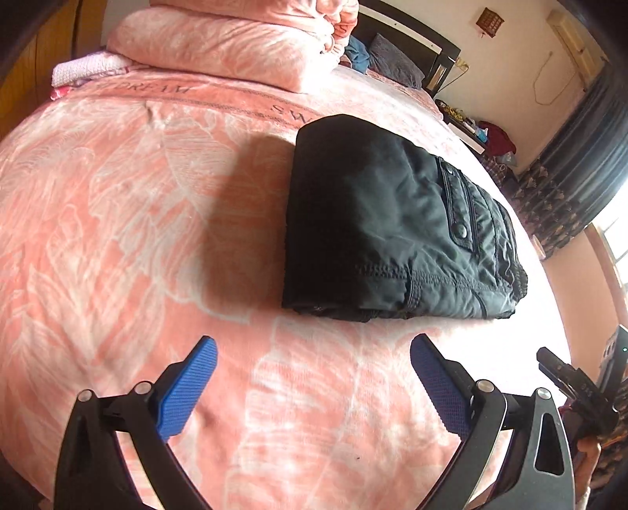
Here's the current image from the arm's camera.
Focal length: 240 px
For the spot at pixel (271, 443) and the spot at pixel (492, 184), which is farther from the camera?
the spot at pixel (492, 184)
Does the spot at pixel (232, 299) lie beyond 16 inches of the camera? (Y/N)
N
Please verify whether the lens is less than 3 inches from the spot at pixel (351, 438). (Y/N)
N
Camera distance of the spot at pixel (479, 143)? Round it. Write numbers in words.
fifty-five inches
How far into the scene is the spot at pixel (149, 110), counting from the camera? Round it. Write numbers in words.
ten inches
What is the direct line distance between the spot at pixel (479, 143) and the spot at pixel (492, 184)? Round it. Write numbers in words.
forty-four inches
I'd like the distance from the camera to the spot at pixel (243, 461). Round it. Write numbers in words.
four inches
Please determine how far apart the spot at pixel (243, 461) and the spot at pixel (149, 110) are. Round it. Write numbers in words.
eighteen inches
